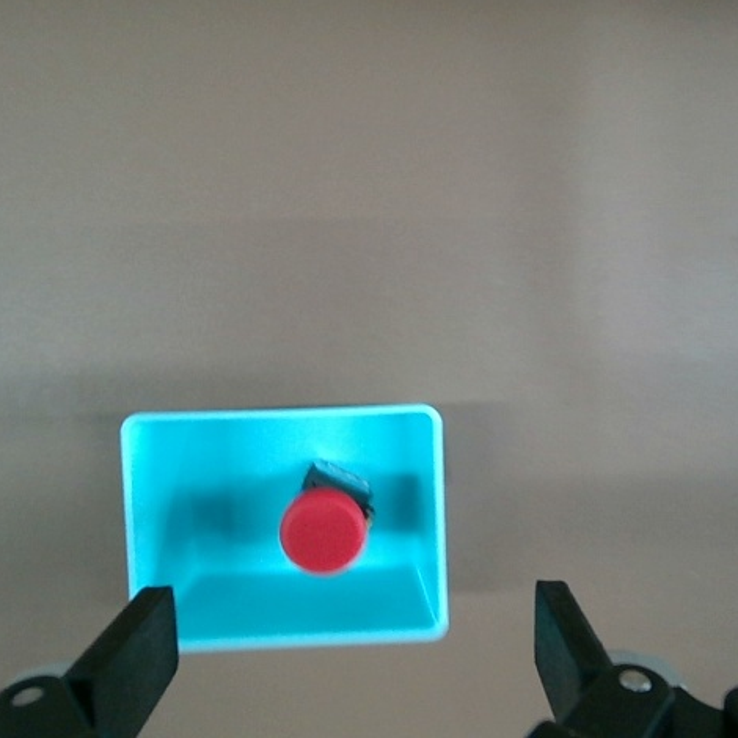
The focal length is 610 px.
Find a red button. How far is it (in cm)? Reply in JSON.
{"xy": [324, 526], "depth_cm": 25.6}
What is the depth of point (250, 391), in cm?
34.0
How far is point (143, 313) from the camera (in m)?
0.34
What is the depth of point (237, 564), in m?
0.34
